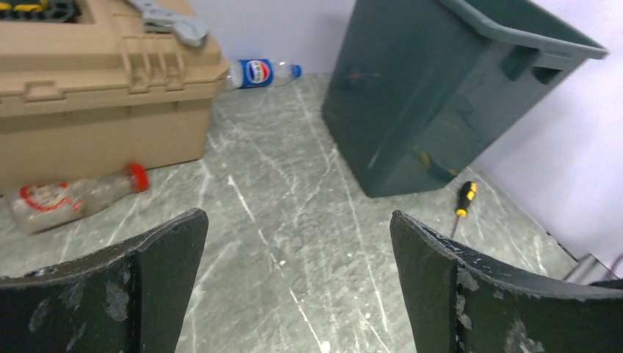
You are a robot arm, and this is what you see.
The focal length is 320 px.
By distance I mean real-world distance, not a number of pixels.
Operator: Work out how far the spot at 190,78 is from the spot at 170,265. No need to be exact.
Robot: About 13 in
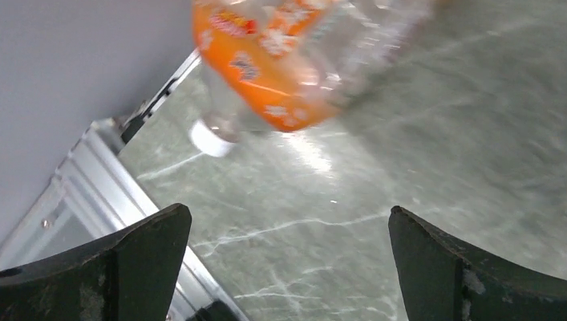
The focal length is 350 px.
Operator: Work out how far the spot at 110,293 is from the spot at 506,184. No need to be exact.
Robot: About 9 in
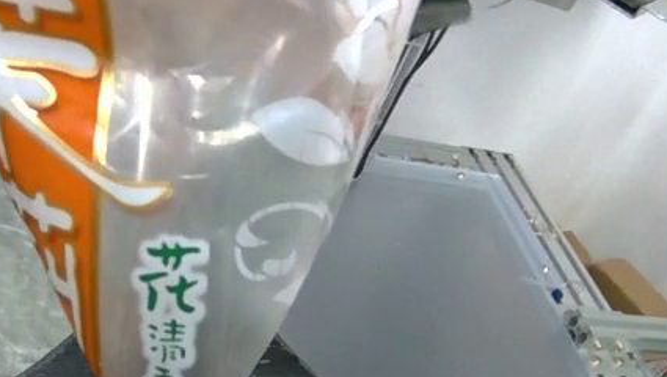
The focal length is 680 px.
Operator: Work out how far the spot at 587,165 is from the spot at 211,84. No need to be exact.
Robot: About 52 in
